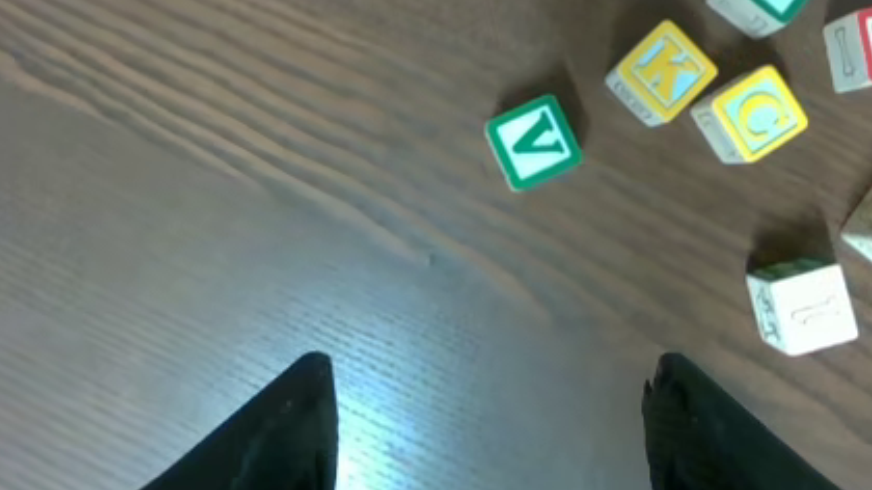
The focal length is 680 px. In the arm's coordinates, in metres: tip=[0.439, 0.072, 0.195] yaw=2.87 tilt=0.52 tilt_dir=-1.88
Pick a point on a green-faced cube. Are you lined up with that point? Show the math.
Green-faced cube: at (534, 146)
Going straight down, the gripper lands at: (474, 259)
Error right in the picture: about 0.023 m
Error up in the picture: about 0.047 m
Picture right, in the arm's axes = (cos(yaw), sin(yaw)) = (cos(2.87), sin(2.87)) = (-0.963, 0.268)
Picture up, in the arm's axes = (-sin(yaw), cos(yaw)) = (-0.268, -0.963)
Move = error right * picture right + error up * picture up = 0.023 * (-0.963, 0.268) + 0.047 * (-0.268, -0.963) = (-0.035, -0.039) m
Goal = tip + move = (0.439, 0.072) + (-0.035, -0.039) = (0.404, 0.033) m
Distance to move = sqrt((-0.035)^2 + (-0.039)^2) = 0.052 m
Lined up (within 0.02 m)? 0.052 >= 0.02, so no
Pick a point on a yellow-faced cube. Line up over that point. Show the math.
Yellow-faced cube: at (663, 71)
Going straight down, the gripper lands at: (474, 259)
Error right in the picture: about 0.074 m
Error up in the picture: about 0.077 m
Picture right, in the arm's axes = (cos(yaw), sin(yaw)) = (cos(2.87), sin(2.87)) = (-0.963, 0.268)
Picture up, in the arm's axes = (-sin(yaw), cos(yaw)) = (-0.268, -0.963)
Move = error right * picture right + error up * picture up = 0.074 * (-0.963, 0.268) + 0.077 * (-0.268, -0.963) = (-0.092, -0.054) m
Goal = tip + move = (0.439, 0.072) + (-0.092, -0.054) = (0.347, 0.018) m
Distance to move = sqrt((-0.092)^2 + (-0.054)^2) = 0.107 m
Lined up before moving (within 0.02 m)? 0.107 >= 0.02, so no
